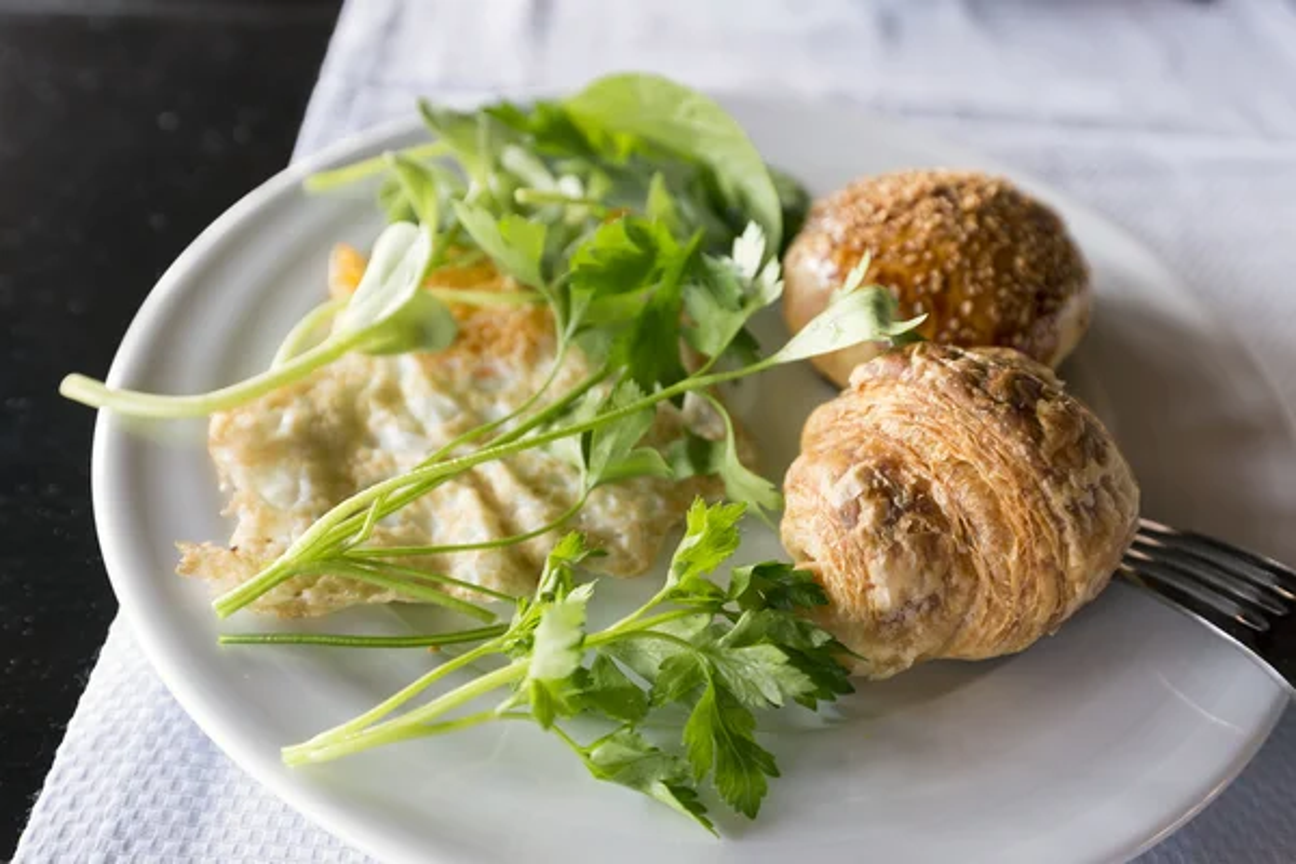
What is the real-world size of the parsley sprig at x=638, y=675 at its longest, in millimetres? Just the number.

109

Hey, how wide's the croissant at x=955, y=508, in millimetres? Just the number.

71

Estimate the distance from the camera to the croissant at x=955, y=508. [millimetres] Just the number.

379

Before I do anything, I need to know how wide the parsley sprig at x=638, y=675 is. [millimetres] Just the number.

53

